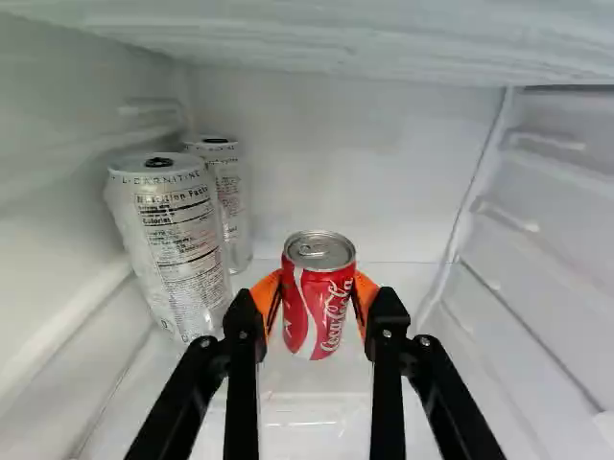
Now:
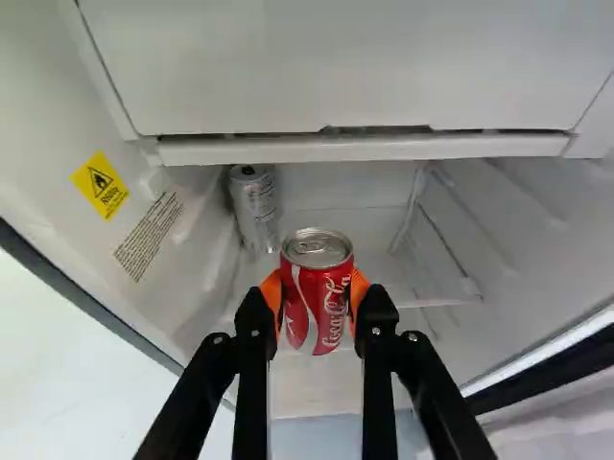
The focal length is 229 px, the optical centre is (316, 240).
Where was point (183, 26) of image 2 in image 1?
out of view
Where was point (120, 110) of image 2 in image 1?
out of view
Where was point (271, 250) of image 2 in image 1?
[206, 332]
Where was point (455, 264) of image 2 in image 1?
[566, 376]
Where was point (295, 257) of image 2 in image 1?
moved
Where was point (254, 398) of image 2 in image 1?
on the gripper
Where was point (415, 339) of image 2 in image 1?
on the gripper
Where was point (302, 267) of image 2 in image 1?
moved
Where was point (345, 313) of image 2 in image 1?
moved
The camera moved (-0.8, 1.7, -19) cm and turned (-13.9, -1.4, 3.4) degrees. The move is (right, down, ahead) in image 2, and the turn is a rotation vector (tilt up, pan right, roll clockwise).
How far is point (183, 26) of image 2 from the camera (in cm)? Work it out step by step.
Match in image 1: out of view, so can't triangulate
Depth by eye: about 11.3 cm
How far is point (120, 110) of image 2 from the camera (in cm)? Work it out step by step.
Match in image 1: out of view, so can't triangulate
Depth by eye: about 13.8 cm
